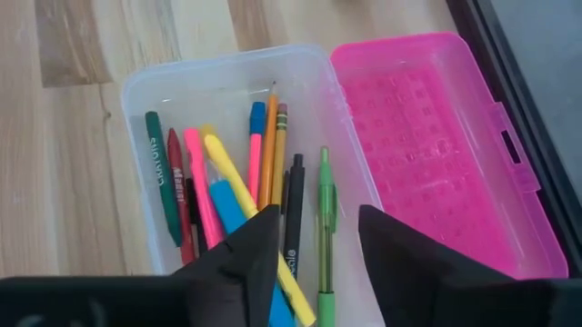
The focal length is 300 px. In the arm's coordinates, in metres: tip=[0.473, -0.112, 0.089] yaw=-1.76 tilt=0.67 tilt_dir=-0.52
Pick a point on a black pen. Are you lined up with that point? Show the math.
Black pen: at (297, 171)
Where the gripper would land if lowered vertically: (271, 230)
Gap right in the image ≈ 0.015 m
Gap up in the image ≈ 0.039 m
Image right, in the arm's axes = (cos(yaw), sin(yaw)) = (cos(-1.76), sin(-1.76)) = (-0.188, -0.982)
Image up, in the arm's axes = (-sin(yaw), cos(yaw)) = (0.982, -0.188)
Move = gap right · image right + gap up · image up = 0.015 · (-0.188, -0.982) + 0.039 · (0.982, -0.188) = (0.035, -0.022) m
New position = tip + move = (0.473, -0.112) + (0.035, -0.022) = (0.508, -0.134) m
Distance to move = √(0.035² + (-0.022)²) = 0.041 m
Lined up (within 0.02 m)? 0.041 ≥ 0.02, so no
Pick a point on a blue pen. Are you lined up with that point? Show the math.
Blue pen: at (233, 219)
Where the gripper would land if lowered vertically: (271, 230)
Gap right in the image ≈ -0.027 m
Gap up in the image ≈ 0.004 m
Image right, in the arm's axes = (cos(yaw), sin(yaw)) = (cos(-1.76), sin(-1.76)) = (-0.188, -0.982)
Image up, in the arm's axes = (-sin(yaw), cos(yaw)) = (0.982, -0.188)
Move = gap right · image right + gap up · image up = -0.027 · (-0.188, -0.982) + 0.004 · (0.982, -0.188) = (0.009, 0.026) m
New position = tip + move = (0.473, -0.112) + (0.009, 0.026) = (0.482, -0.086) m
Distance to move = √(0.009² + 0.026²) = 0.028 m
Lined up (within 0.02 m)? 0.028 ≥ 0.02, so no
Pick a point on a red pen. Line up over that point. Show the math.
Red pen: at (175, 153)
Where the gripper would land if lowered vertically: (271, 230)
Gap right in the image ≈ -0.065 m
Gap up in the image ≈ 0.045 m
Image right, in the arm's axes = (cos(yaw), sin(yaw)) = (cos(-1.76), sin(-1.76)) = (-0.188, -0.982)
Image up, in the arm's axes = (-sin(yaw), cos(yaw)) = (0.982, -0.188)
Move = gap right · image right + gap up · image up = -0.065 · (-0.188, -0.982) + 0.045 · (0.982, -0.188) = (0.056, 0.055) m
New position = tip + move = (0.473, -0.112) + (0.056, 0.055) = (0.529, -0.057) m
Distance to move = √(0.056² + 0.055²) = 0.078 m
Already lined up (within 0.02 m)? 0.078 ≥ 0.02, so no
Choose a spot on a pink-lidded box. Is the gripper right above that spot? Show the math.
Pink-lidded box: at (456, 181)
Where the gripper would land if lowered vertically: (271, 230)
Gap right in the image ≈ 0.155 m
Gap up in the image ≈ 0.042 m
Image right, in the arm's axes = (cos(yaw), sin(yaw)) = (cos(-1.76), sin(-1.76)) = (-0.188, -0.982)
Image up, in the arm's axes = (-sin(yaw), cos(yaw)) = (0.982, -0.188)
Move = gap right · image right + gap up · image up = 0.155 · (-0.188, -0.982) + 0.042 · (0.982, -0.188) = (0.012, -0.160) m
New position = tip + move = (0.473, -0.112) + (0.012, -0.160) = (0.485, -0.272) m
Distance to move = √(0.012² + (-0.160)²) = 0.160 m
Lined up (within 0.02 m)? 0.160 ≥ 0.02, so no
